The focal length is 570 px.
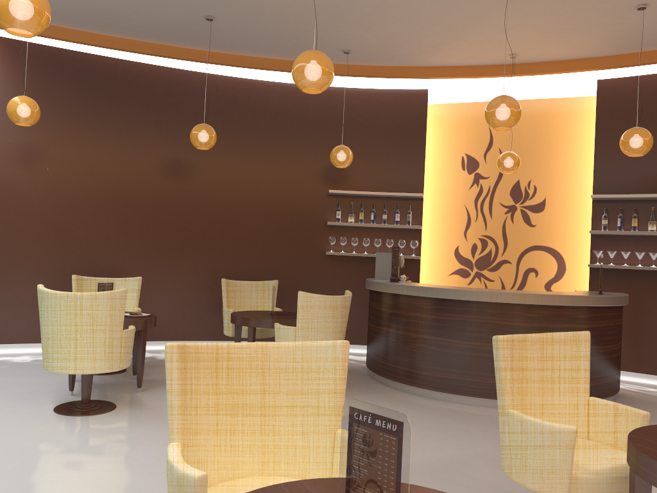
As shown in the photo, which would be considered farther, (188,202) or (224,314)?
(188,202)

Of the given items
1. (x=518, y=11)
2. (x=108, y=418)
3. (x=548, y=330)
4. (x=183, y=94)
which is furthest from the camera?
(x=183, y=94)

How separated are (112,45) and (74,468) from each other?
555 cm

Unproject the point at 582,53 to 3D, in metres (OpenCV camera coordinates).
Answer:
(3.14, -2.38, 7.03)

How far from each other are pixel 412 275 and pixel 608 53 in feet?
12.3

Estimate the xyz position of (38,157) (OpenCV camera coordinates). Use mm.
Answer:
(-3583, -1099, 7037)

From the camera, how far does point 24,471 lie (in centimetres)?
335

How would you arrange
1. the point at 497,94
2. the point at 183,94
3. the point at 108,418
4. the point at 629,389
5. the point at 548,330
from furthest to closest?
the point at 497,94, the point at 183,94, the point at 629,389, the point at 548,330, the point at 108,418

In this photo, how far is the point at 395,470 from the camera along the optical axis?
4.16ft

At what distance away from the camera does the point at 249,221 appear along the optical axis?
8.02m

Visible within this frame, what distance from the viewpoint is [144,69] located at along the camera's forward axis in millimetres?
7571

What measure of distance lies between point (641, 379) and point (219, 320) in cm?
550

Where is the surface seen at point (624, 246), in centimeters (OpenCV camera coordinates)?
(371, 0, 713)

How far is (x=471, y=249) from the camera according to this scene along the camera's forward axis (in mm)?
8600

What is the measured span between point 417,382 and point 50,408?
332 centimetres

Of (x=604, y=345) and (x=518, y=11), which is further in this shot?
(x=518, y=11)

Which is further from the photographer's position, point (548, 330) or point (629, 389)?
point (629, 389)

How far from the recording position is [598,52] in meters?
6.97

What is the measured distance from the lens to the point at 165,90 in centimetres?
767

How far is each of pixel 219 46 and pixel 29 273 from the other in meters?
3.72

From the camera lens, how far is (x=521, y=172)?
838 centimetres

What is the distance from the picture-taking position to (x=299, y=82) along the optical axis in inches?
154

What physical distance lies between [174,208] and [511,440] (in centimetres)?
603
